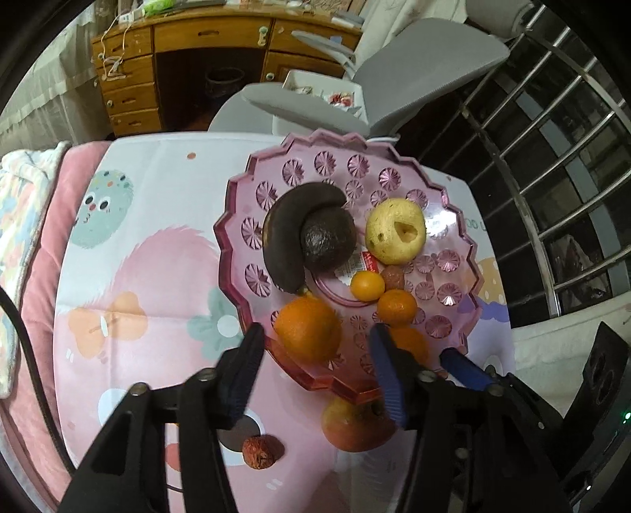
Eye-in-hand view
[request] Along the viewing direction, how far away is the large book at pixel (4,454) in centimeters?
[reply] not in frame
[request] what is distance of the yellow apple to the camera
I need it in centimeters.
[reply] 23.1 cm
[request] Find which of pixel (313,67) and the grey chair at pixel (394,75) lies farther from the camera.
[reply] pixel (313,67)
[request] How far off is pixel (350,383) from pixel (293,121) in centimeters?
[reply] 37.8 cm
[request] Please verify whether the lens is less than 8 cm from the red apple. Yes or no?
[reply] no
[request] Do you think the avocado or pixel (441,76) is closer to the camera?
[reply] the avocado
